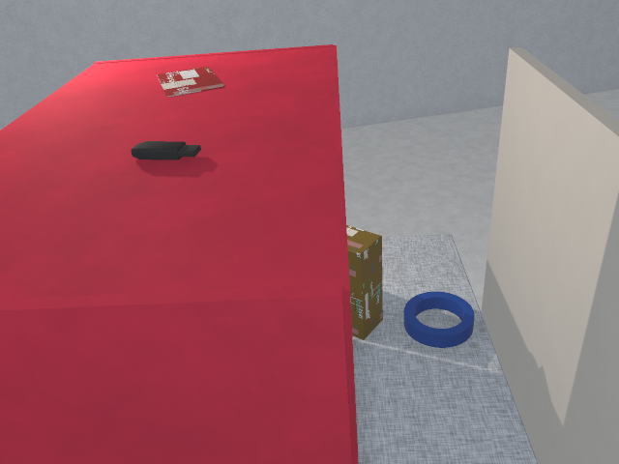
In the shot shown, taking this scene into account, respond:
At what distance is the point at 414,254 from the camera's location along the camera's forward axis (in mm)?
1045

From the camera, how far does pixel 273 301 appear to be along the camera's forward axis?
0.23 m

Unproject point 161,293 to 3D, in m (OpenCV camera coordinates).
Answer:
(-0.066, 0.027, 0.244)

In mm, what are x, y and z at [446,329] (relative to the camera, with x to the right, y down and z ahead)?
(205, 145, 827)

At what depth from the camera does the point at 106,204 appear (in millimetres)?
325

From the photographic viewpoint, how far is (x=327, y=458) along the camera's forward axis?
28.8cm

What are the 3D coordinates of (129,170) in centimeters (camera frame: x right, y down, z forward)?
(-11.9, -4.1, 36.6)

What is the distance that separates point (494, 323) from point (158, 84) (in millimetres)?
836

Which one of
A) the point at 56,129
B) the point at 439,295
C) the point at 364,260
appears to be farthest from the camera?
the point at 439,295

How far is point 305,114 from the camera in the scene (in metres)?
0.43

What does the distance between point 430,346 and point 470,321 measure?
7.2cm

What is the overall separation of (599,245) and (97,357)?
0.58 meters

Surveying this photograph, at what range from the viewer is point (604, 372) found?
25.38 inches

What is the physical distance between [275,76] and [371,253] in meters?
0.34

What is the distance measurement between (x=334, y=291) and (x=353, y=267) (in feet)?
1.84

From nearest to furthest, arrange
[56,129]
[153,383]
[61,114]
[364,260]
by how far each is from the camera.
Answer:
1. [153,383]
2. [56,129]
3. [61,114]
4. [364,260]

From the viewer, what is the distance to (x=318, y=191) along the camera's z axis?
1.043 ft

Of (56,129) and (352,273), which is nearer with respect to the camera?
(56,129)

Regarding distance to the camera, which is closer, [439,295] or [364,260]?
[364,260]

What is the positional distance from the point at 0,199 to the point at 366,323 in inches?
23.46

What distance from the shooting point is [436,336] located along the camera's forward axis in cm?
81.9

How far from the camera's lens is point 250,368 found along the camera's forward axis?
0.841 feet

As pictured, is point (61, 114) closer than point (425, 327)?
Yes
